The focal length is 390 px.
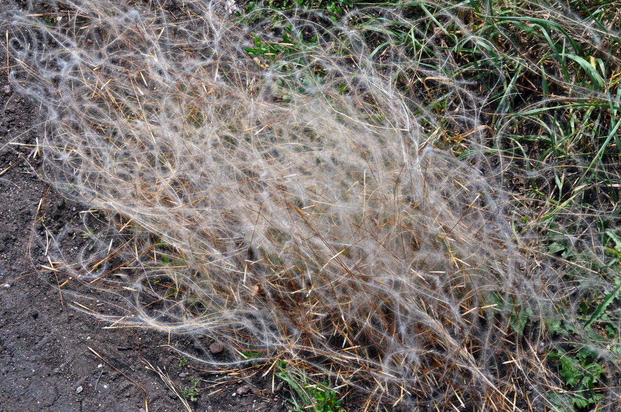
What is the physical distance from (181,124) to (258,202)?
0.69 meters

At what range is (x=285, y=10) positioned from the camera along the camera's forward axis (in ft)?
8.16

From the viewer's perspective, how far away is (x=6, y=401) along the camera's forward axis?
2.07m

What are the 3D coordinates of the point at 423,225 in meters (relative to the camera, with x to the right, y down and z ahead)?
(0.59, 0.10, 2.03)

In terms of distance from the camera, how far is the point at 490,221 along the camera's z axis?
6.98ft

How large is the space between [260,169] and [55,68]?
1.55 metres

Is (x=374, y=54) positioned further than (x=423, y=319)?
Yes

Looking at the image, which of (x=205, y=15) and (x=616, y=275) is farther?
(x=205, y=15)

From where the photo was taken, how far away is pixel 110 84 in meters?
2.43

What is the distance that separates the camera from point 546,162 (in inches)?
90.7

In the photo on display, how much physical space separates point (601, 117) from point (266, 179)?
6.35 feet

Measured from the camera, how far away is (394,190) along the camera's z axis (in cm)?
209

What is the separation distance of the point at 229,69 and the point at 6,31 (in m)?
1.49

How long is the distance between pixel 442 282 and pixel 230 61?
5.94 ft

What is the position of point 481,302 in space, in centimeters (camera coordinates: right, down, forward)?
(90, 51, 206)

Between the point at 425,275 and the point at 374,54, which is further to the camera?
the point at 374,54

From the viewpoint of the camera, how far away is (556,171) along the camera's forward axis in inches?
88.9

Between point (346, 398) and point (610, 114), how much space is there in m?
2.17

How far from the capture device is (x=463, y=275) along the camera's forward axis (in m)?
2.03

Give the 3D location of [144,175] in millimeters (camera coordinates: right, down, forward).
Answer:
(-959, -177, 2260)

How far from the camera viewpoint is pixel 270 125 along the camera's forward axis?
2.25 m
